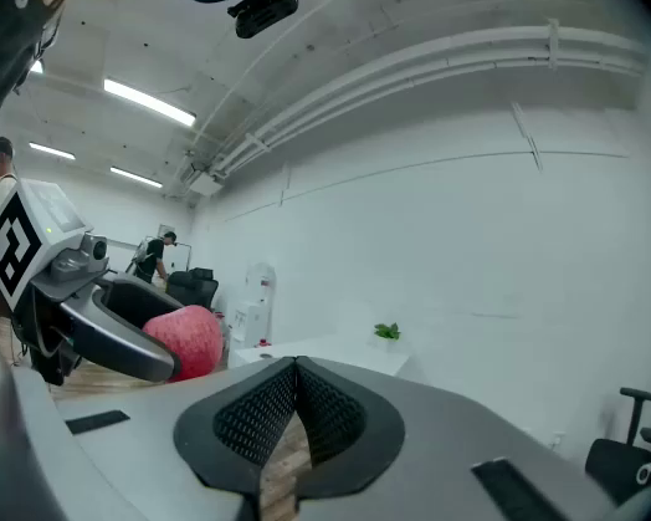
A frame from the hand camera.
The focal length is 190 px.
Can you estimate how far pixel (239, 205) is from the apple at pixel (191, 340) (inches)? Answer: Straight line: 132.8 inches.
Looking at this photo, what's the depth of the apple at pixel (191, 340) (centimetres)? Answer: Around 12.1 centimetres.
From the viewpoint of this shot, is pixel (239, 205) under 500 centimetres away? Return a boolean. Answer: True
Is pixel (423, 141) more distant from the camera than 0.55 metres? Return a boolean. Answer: True
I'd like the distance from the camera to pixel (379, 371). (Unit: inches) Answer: That's 32.7 inches.
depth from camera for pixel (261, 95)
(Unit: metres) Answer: Looks like 2.006 metres.
